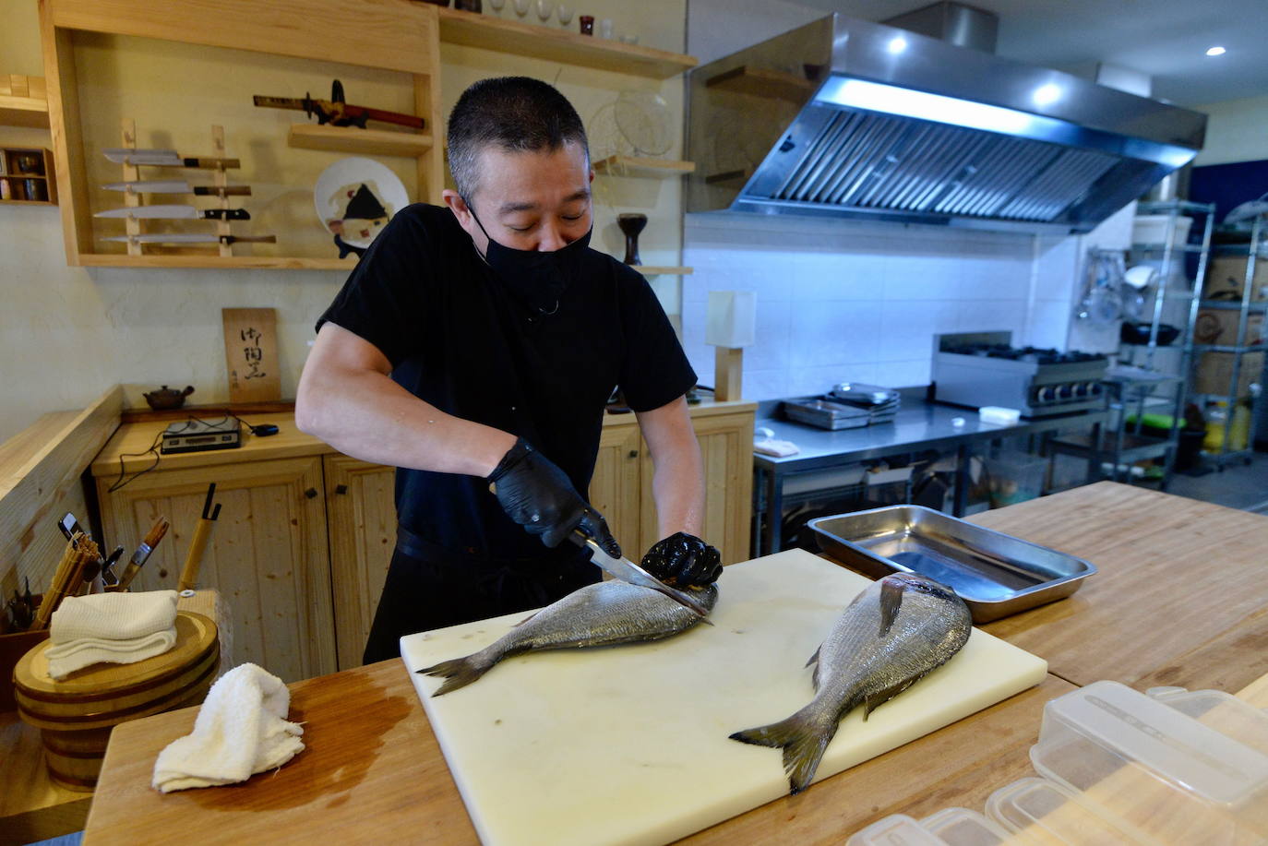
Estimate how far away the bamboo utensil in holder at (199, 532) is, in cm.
154.8
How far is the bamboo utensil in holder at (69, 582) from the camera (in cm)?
133.1
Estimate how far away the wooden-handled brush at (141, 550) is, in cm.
148.4
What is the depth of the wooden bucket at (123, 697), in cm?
104.0
